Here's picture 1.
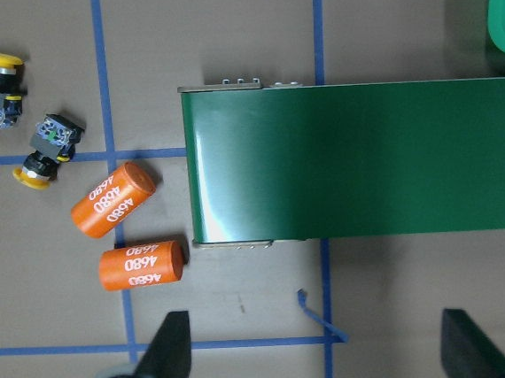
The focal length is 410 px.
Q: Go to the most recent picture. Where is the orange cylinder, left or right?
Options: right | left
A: left
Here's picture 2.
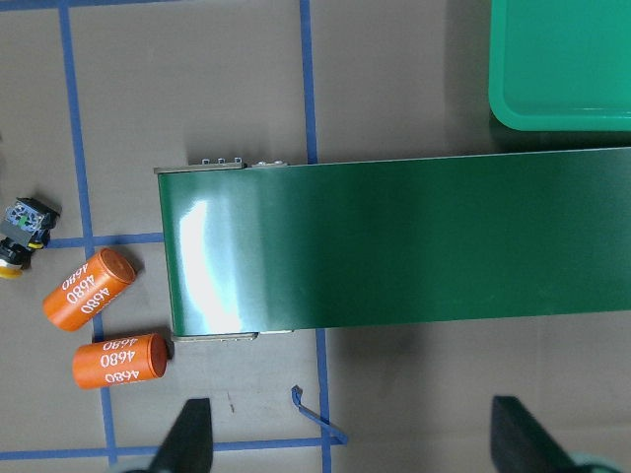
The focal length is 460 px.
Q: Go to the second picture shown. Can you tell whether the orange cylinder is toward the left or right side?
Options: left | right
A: left
